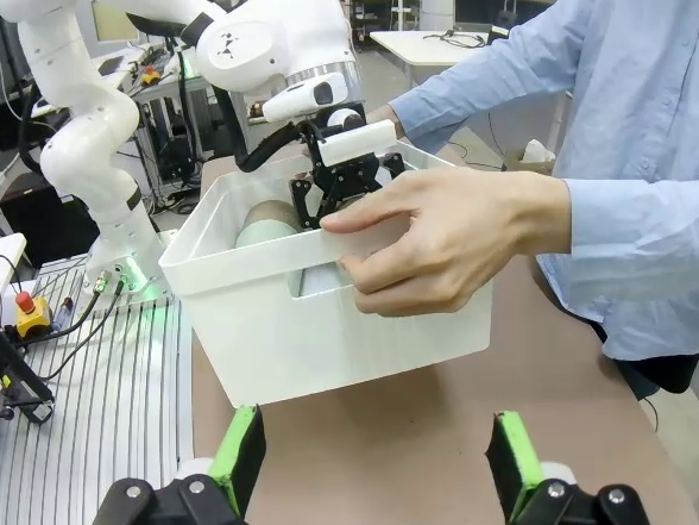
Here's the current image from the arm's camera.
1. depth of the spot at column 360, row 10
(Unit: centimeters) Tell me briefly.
In this image, the depth of the spot at column 360, row 10 is roughly 477.0 centimeters.
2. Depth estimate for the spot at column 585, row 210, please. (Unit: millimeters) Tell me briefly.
Looking through the camera, the spot at column 585, row 210 is about 257 millimeters away.
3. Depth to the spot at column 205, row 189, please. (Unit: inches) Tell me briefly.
The z-distance from the camera to the spot at column 205, row 189 is 35.7 inches.
